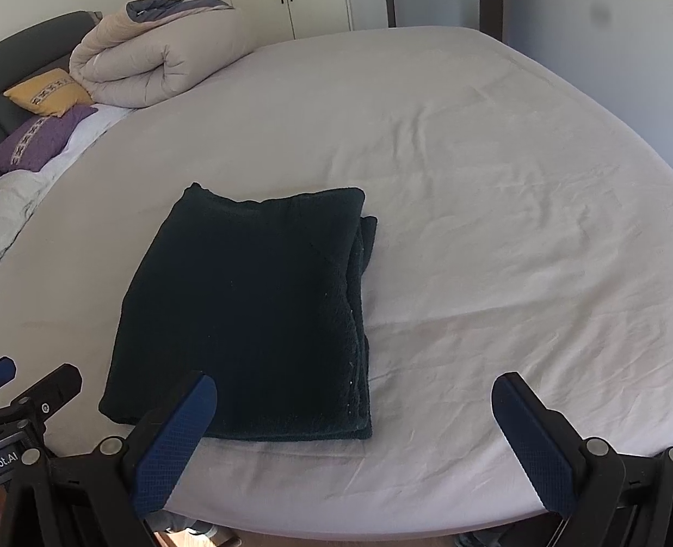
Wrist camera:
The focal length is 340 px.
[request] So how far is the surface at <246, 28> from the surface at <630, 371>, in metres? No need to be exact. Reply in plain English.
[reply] Around 1.54 m.
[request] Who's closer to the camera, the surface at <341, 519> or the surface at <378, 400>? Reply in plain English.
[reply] It looks like the surface at <341, 519> is nearer.
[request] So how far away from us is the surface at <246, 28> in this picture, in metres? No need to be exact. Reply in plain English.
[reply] 1.10 m or so.
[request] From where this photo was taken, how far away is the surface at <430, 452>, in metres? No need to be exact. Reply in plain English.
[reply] The camera is 0.21 m from the surface at <430, 452>.
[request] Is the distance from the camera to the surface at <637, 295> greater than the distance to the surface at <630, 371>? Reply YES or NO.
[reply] YES
